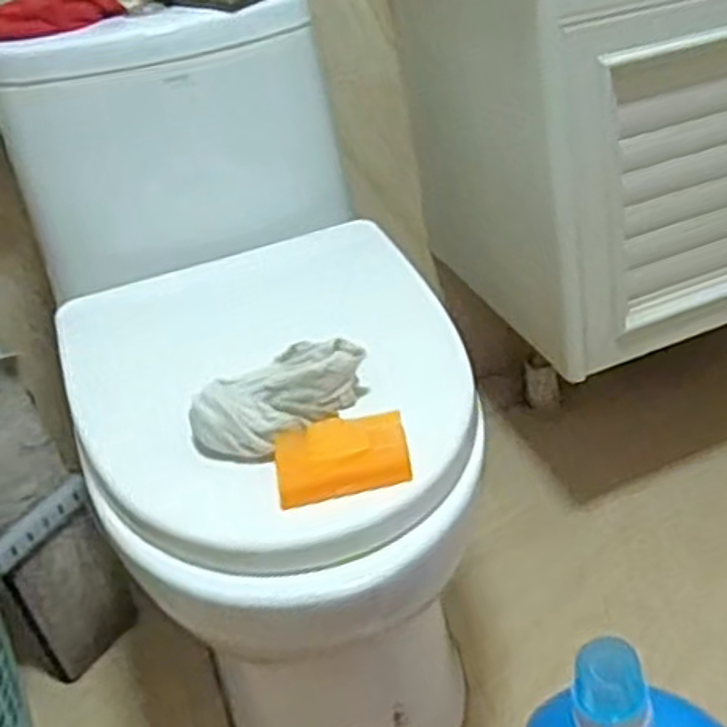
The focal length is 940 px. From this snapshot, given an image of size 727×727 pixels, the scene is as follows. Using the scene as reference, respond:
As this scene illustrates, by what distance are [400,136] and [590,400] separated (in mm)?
498

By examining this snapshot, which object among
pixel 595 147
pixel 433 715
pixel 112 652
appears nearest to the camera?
pixel 595 147

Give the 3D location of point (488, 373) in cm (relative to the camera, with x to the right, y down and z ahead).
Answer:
(19.2, 1.4, 142.9)

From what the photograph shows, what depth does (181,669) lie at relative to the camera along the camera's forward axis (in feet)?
3.778

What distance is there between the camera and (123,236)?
1.058 meters

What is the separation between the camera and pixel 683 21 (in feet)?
2.893

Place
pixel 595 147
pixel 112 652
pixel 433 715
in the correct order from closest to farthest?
pixel 595 147 → pixel 433 715 → pixel 112 652

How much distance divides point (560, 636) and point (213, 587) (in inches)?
19.83

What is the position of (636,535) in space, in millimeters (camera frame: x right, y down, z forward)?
(337, 211, 1155)

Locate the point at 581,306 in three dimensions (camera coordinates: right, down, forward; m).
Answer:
(0.236, -0.062, 0.995)

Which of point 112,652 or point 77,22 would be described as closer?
point 77,22

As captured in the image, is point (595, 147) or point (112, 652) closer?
point (595, 147)

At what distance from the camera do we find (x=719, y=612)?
3.457 feet

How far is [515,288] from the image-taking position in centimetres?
111.7

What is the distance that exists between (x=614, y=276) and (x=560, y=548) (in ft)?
1.193

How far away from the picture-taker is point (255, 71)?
1014 mm

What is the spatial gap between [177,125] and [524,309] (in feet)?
1.457

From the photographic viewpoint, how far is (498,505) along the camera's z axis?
1.230 m

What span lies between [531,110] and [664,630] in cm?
58.9

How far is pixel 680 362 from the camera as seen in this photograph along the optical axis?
1429 mm

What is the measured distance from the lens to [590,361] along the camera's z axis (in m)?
1.030

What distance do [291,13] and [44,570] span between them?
0.677 meters
